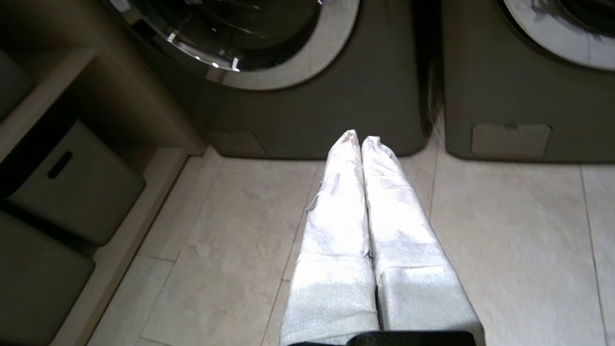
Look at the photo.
Prompt: Looking at this photo, what's the depth of pixel x=308, y=1? In m, please. Answer in JSON.
Response: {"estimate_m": 0.704}

Prompt: Looking at this photo, what's the depth of the low shelf near x=28, y=107? In m, please. Answer in JSON.
Response: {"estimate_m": 0.893}

Prompt: Looking at this photo, what's the depth of pixel x=242, y=173? In m, please. Answer in JSON.
Response: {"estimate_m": 1.236}

Prompt: Looking at this photo, what's the depth of pixel x=477, y=143? In m, please. Answer in JSON.
Response: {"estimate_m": 0.888}

Prompt: Looking at this photo, what's the depth of pixel x=23, y=227? In m, please. Answer in JSON.
Response: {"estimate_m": 0.917}

Prompt: Looking at this photo, what's the depth of pixel x=283, y=95? In m, please. Answer in JSON.
Response: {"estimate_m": 0.926}

Prompt: Pixel x=207, y=136 — depth? In m, please. Answer in JSON.
Response: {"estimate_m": 1.199}

